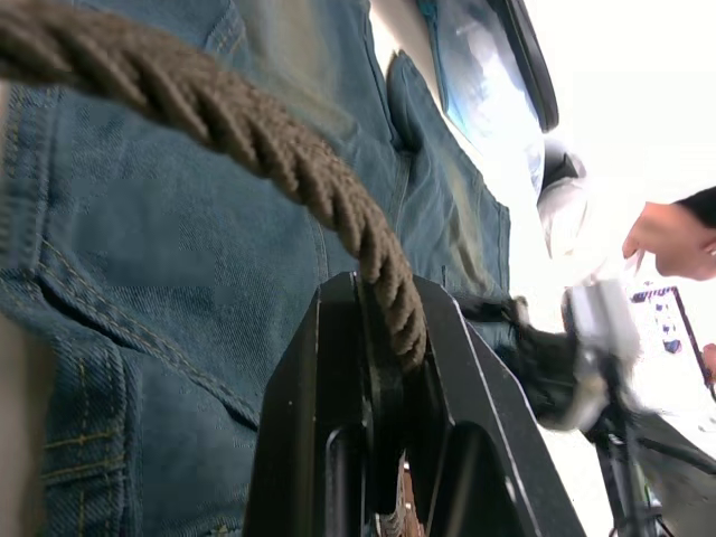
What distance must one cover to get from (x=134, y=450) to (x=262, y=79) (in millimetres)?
225

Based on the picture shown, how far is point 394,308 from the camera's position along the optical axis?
0.208 ft

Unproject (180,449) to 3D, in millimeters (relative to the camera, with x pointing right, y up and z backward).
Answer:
(-63, -66, -160)

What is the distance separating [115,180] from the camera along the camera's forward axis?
0.18 m

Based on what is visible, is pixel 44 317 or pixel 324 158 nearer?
pixel 324 158

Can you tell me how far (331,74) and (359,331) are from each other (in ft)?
1.07

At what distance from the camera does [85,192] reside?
0.17m

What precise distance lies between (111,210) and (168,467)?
0.323 ft

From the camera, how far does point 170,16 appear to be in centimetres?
22.6

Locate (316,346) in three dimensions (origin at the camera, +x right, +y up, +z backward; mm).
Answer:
(-6, -12, -66)

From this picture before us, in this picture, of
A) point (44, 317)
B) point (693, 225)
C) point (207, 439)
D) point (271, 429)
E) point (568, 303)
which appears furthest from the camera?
point (693, 225)

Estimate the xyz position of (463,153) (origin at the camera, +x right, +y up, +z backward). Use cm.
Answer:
(13.1, 13.6, -52.9)

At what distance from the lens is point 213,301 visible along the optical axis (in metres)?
0.20

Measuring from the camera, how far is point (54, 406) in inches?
5.42

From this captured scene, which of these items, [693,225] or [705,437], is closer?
[705,437]

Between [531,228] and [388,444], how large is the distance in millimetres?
743

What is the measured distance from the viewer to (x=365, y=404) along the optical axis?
0.06 metres

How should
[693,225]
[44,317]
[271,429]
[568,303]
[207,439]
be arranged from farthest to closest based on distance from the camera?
[693,225], [568,303], [207,439], [44,317], [271,429]

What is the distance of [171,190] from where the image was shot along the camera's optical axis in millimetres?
196

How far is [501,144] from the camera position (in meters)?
0.64

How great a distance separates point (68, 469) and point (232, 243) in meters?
0.11

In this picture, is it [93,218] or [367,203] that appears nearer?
[367,203]

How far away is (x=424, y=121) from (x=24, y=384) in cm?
40.8
